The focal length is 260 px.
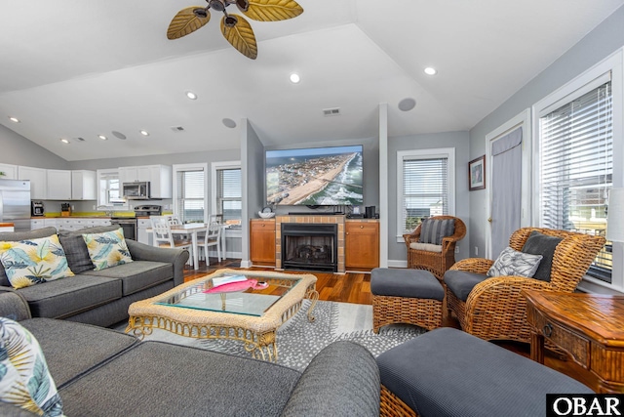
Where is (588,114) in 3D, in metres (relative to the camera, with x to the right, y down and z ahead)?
(2.09, -0.71, 1.96)

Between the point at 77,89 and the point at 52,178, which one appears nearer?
the point at 77,89

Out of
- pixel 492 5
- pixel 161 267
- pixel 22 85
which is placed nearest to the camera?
pixel 492 5

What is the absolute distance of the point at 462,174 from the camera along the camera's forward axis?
4.35 m

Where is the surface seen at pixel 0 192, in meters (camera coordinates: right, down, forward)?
(-6.16, -0.31, 5.13)

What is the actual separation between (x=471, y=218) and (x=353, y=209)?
6.26 feet

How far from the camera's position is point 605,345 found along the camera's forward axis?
941 millimetres

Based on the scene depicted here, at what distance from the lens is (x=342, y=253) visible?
4211 mm

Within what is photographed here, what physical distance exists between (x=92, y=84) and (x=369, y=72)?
4456 mm

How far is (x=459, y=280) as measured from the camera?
215 centimetres

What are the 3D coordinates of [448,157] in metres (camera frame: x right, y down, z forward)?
(2.33, -0.87, 4.45)

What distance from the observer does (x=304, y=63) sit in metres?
3.44

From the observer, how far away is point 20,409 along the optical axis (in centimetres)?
45

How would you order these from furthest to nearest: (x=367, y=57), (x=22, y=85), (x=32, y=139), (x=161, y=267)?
1. (x=32, y=139)
2. (x=22, y=85)
3. (x=367, y=57)
4. (x=161, y=267)

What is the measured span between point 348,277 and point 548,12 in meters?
3.45

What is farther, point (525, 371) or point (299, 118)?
point (299, 118)

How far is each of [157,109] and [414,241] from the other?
4986 millimetres

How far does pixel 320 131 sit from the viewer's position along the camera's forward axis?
4.73 metres

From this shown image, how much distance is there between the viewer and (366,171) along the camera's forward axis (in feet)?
15.9

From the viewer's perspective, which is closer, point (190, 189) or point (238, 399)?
point (238, 399)

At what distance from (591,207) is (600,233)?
0.21 m

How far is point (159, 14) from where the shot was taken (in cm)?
274

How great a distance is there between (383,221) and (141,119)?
4.81 metres
